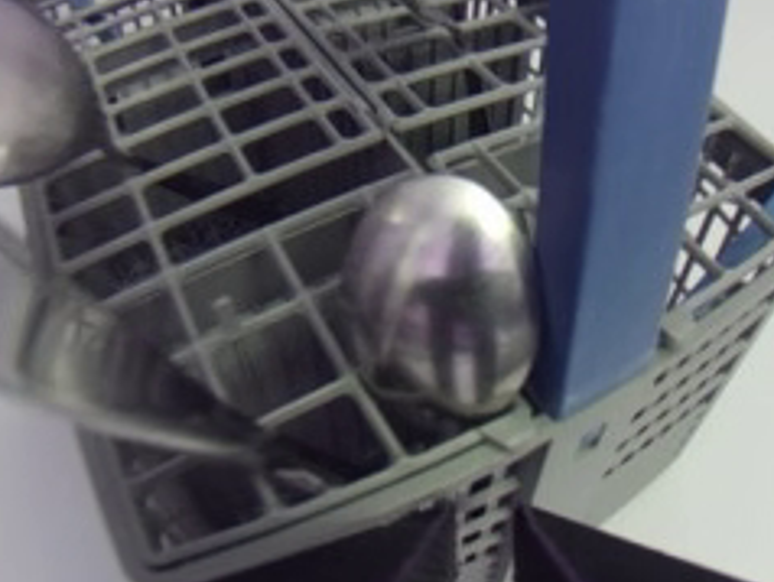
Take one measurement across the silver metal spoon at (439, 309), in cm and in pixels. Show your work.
Real size ≈ 3.3 cm
Opposite edges: (426, 178), (451, 414)
Size in the image = √((451 - 426)² + (414 - 178)²) = 237 px
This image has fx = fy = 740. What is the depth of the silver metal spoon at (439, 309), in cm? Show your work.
Distance from the camera = focal length · real size / size in the image = 740 · 3.3 / 237 = 10.3 cm
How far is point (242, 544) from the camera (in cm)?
9.3
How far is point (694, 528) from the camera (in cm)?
22.6
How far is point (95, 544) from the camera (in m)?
0.205
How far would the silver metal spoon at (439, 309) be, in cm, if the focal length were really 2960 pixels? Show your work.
Distance from the camera = focal length · real size / size in the image = 2960 · 3.3 / 237 = 41.2 cm
